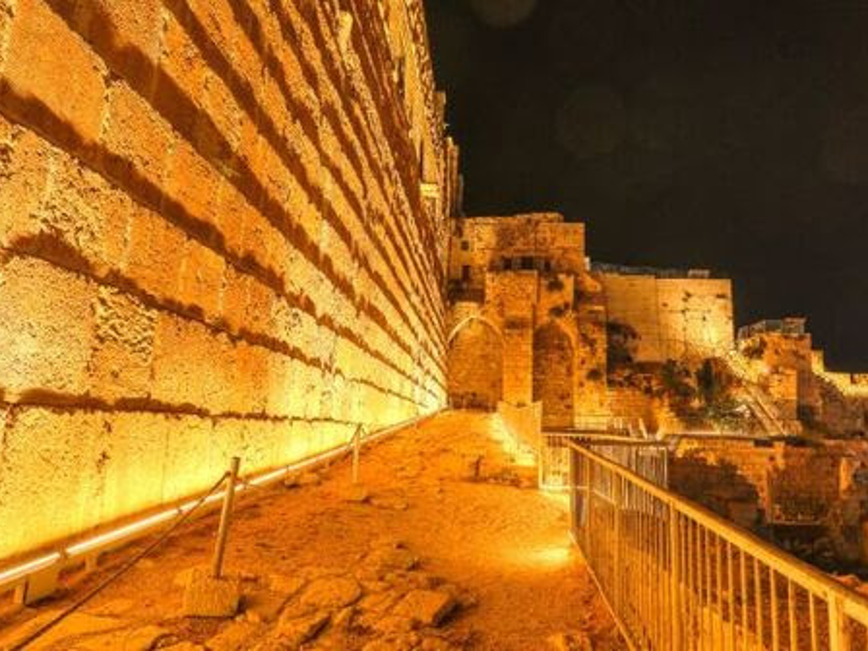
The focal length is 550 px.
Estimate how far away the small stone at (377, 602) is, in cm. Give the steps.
Opposite edges: (358, 606), (400, 596)
True size: about 25.3 cm
Apparent size = sqrt((400 - 358)^2 + (606 - 596)^2) = 43 px
Distance from the camera = focal length * true size / apparent size = 550 * 25.3 / 43 = 323.6 cm
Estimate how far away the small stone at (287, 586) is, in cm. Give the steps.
Opposite edges: (267, 583), (305, 584)
True size: about 22.2 cm
Apparent size = sqrt((305 - 267)^2 + (584 - 583)^2) = 38 px
Distance from the camera = focal length * true size / apparent size = 550 * 22.2 / 38 = 321.3 cm
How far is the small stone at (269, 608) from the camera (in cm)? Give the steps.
Opposite edges: (245, 606), (285, 606)
True size: about 22.0 cm
Apparent size = 285 - 245 = 40 px
Distance from the camera = focal length * true size / apparent size = 550 * 22.0 / 40 = 302.5 cm
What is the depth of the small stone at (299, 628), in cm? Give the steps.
Opposite edges: (275, 636), (329, 621)
True size: about 27.6 cm
Apparent size = sqrt((329 - 275)^2 + (636 - 621)^2) = 56 px
Distance from the camera = focal length * true size / apparent size = 550 * 27.6 / 56 = 271.1 cm
